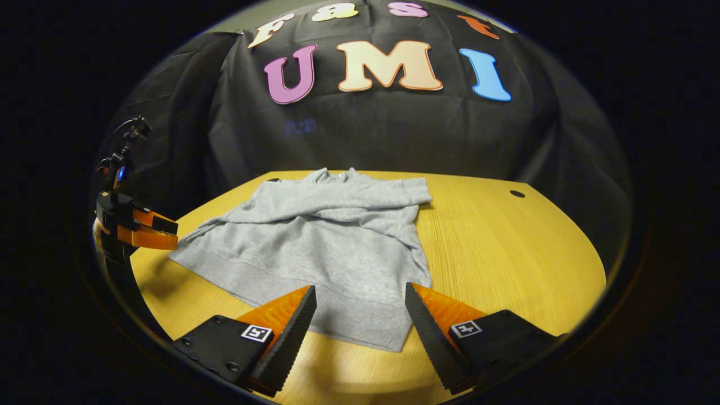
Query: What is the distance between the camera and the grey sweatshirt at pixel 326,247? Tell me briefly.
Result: The depth is 25.8cm.
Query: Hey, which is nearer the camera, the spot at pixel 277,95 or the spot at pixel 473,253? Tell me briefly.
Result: It's the spot at pixel 473,253.
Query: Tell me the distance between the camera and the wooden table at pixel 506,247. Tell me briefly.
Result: About 21.6cm.
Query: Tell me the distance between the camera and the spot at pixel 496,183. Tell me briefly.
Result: I'd estimate 51.3cm.
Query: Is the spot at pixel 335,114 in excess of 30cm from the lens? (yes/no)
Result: yes
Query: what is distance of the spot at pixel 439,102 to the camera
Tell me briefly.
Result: Maybe 47.6cm.
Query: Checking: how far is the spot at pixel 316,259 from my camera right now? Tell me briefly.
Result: Its depth is about 22.5cm.
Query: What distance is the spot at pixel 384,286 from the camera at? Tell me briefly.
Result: 17.8cm from the camera.
